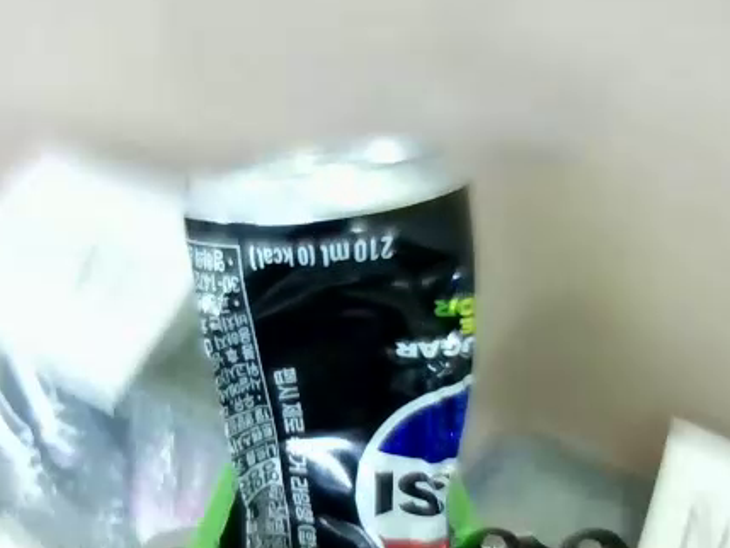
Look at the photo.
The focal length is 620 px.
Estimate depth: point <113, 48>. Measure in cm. 30.7 cm or so.
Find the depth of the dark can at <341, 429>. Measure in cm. The depth is 9.9 cm.
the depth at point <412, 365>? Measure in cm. The depth is 9.8 cm.
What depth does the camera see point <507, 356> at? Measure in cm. Somewhere near 27.8 cm.
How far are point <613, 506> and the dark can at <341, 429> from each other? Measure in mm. Close to 218 mm.
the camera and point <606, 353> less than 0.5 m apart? Yep.
